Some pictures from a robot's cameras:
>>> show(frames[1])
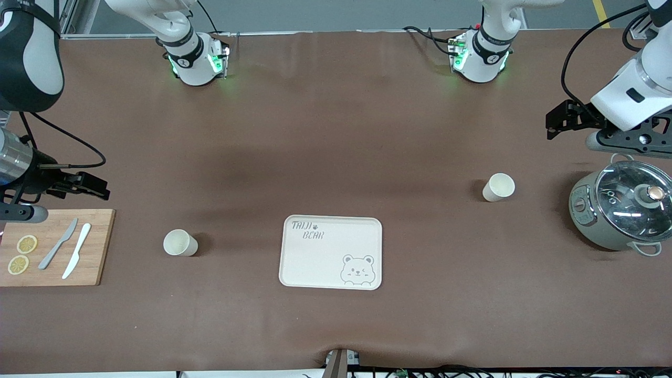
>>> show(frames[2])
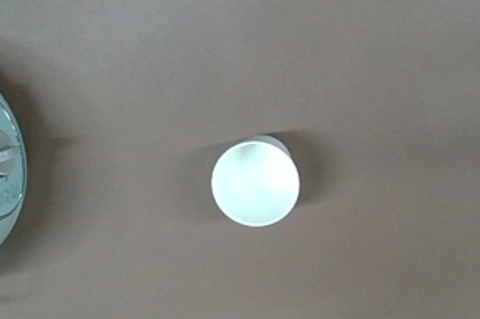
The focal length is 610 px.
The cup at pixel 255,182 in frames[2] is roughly 3 inches across.
